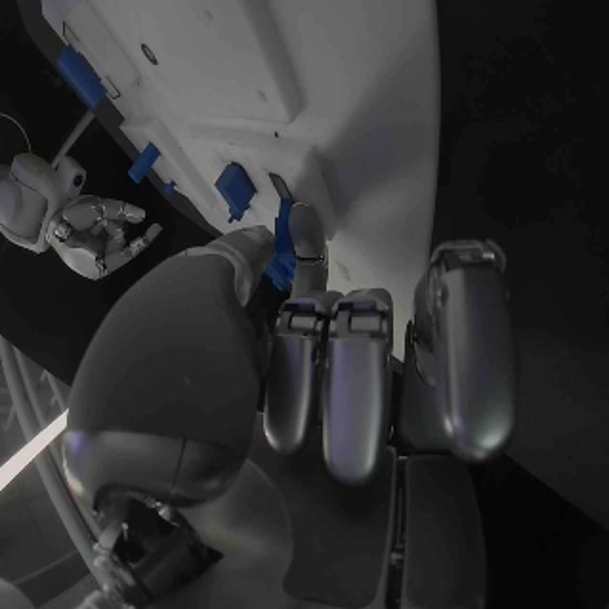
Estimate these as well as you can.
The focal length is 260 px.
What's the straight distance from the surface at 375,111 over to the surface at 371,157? ~16 millimetres.
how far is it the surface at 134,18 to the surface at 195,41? ~45 millimetres.
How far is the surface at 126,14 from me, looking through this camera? ~68 millimetres.
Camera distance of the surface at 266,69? ~64 millimetres.
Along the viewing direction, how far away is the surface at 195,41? ~67 millimetres.
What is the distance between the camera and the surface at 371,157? ~81 millimetres.
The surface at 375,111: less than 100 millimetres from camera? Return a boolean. True
